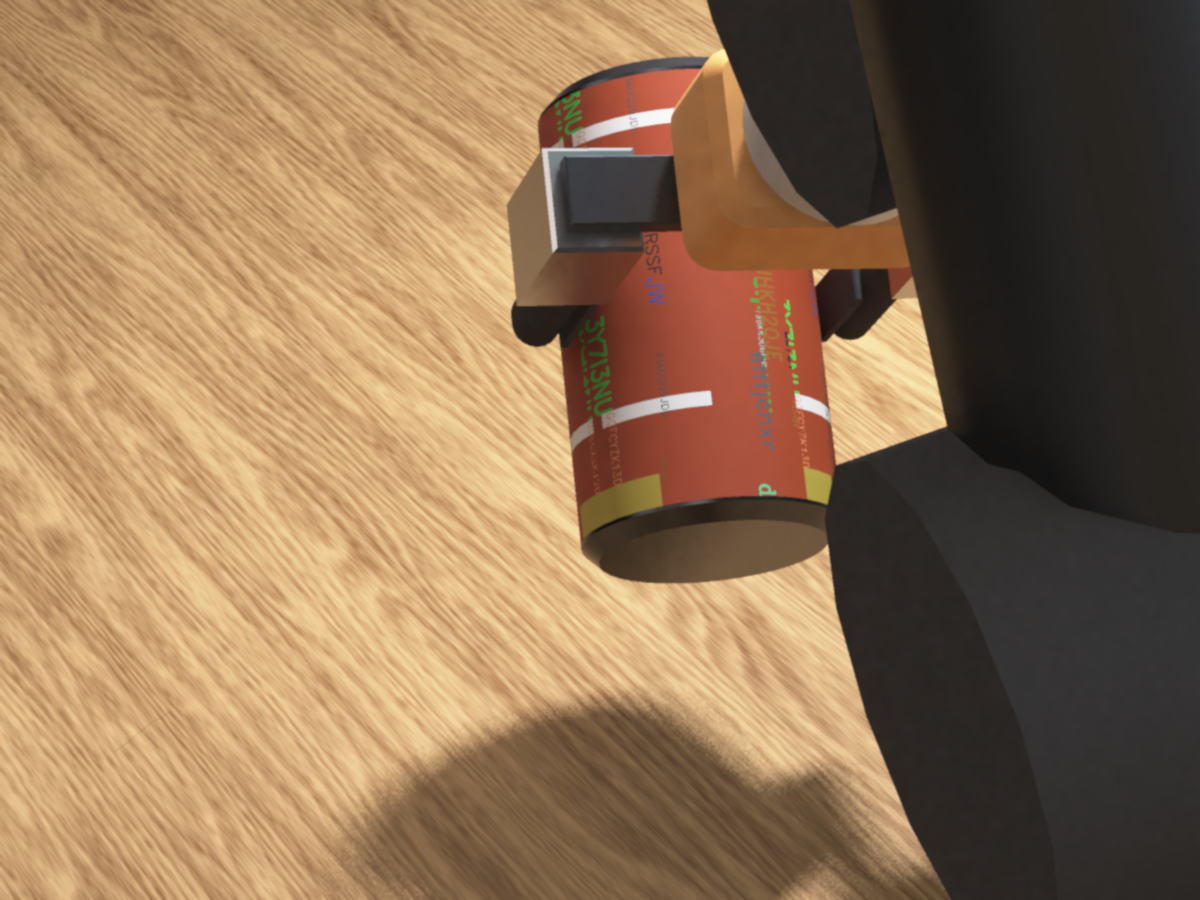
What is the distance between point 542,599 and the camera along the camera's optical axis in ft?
4.169

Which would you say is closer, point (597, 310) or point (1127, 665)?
point (1127, 665)

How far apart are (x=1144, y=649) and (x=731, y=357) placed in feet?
1.108

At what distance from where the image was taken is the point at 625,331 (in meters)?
1.103

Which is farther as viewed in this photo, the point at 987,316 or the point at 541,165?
the point at 541,165

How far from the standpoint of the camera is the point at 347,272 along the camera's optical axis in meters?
1.508

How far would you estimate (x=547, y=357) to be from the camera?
1.414 metres

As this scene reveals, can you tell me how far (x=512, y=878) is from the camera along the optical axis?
114.0 centimetres

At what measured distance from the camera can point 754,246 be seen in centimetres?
101.3

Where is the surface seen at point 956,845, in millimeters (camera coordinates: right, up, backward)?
(67, -74, -832)

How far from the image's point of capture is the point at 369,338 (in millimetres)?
1456

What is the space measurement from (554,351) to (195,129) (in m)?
0.288

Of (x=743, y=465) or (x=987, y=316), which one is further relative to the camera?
(x=743, y=465)

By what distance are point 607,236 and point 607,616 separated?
240 millimetres

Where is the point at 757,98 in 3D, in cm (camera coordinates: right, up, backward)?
(3.2, 7.2, -91.7)

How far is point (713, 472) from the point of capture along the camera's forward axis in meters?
1.088

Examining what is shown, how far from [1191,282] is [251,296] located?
0.778m
